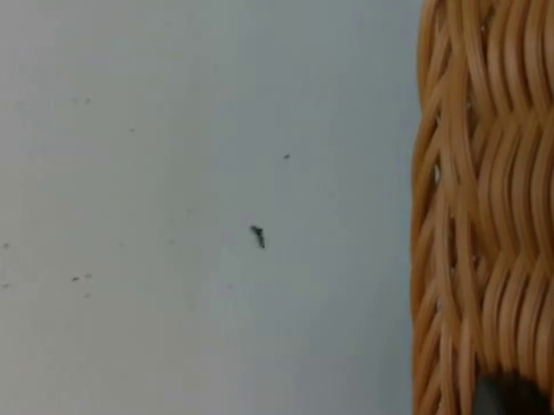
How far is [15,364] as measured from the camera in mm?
218

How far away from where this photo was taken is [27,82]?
0.715 ft

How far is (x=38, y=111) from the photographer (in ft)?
0.719

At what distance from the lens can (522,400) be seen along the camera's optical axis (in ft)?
0.335

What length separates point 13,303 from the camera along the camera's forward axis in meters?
0.217

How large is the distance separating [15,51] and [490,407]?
0.176m

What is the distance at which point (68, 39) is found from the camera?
0.729ft

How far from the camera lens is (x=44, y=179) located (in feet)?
0.723

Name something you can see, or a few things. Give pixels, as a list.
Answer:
- white table (156, 166)

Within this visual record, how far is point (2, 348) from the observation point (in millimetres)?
216

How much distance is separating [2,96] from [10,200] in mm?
31

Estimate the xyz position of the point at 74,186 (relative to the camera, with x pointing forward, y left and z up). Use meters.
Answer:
(0.224, 0.064, 0.007)

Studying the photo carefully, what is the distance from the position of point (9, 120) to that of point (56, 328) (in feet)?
0.216

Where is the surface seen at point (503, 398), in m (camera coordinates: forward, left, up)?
(0.104, -0.034, -0.029)
